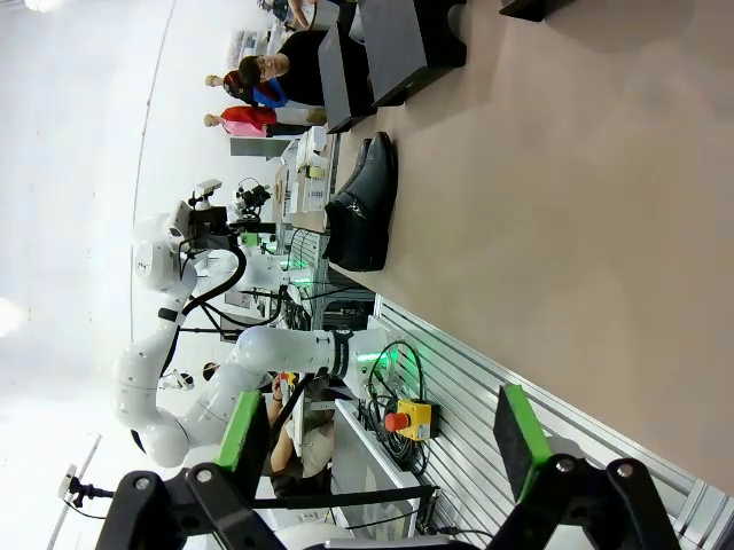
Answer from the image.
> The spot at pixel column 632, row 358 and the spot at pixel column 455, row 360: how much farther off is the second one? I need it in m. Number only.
0.506
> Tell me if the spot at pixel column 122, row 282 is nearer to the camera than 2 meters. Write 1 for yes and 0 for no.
0
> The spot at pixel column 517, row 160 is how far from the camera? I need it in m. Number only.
0.421
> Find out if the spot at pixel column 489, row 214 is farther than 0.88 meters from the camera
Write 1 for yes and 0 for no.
0
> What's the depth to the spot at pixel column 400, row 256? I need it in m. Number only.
0.720
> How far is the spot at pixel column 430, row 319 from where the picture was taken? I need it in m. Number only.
0.603
